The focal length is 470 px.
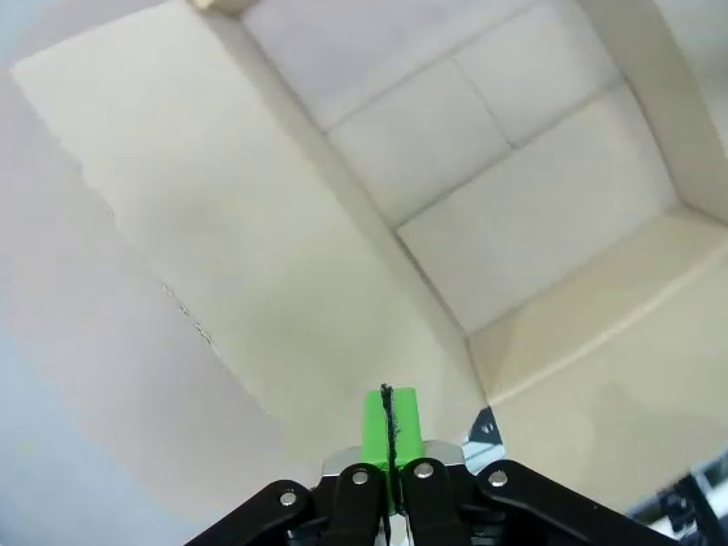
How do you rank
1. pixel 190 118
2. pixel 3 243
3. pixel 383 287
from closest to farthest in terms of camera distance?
pixel 190 118 → pixel 383 287 → pixel 3 243

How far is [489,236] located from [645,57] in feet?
0.66

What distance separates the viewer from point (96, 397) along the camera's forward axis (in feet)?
1.62

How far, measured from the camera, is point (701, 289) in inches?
10.98

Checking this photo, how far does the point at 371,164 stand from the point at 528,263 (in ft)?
0.53

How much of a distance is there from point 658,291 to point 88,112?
383 millimetres

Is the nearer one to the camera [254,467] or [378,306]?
[378,306]

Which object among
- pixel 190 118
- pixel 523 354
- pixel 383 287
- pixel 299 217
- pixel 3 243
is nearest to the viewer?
pixel 190 118

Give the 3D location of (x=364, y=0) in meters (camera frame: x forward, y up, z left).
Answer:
(0.331, 0.216, -0.002)

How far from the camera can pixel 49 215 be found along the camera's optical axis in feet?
1.35

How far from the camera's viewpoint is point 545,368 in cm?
32.4

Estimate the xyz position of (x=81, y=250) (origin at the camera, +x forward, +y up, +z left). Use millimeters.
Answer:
(424, 24, 291)

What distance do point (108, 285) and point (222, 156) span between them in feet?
0.93

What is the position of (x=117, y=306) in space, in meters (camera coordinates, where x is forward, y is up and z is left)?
(0.443, -0.035, 0.256)

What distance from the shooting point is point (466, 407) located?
1.043ft

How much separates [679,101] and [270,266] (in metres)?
0.31

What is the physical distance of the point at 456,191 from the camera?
1.243ft

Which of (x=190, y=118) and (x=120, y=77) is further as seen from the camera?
(x=190, y=118)

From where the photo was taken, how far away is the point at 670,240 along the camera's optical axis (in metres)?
0.34

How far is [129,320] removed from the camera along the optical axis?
448 millimetres

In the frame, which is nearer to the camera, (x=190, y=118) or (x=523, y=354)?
(x=190, y=118)

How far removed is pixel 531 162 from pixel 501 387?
0.600ft

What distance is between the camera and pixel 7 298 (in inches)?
17.88
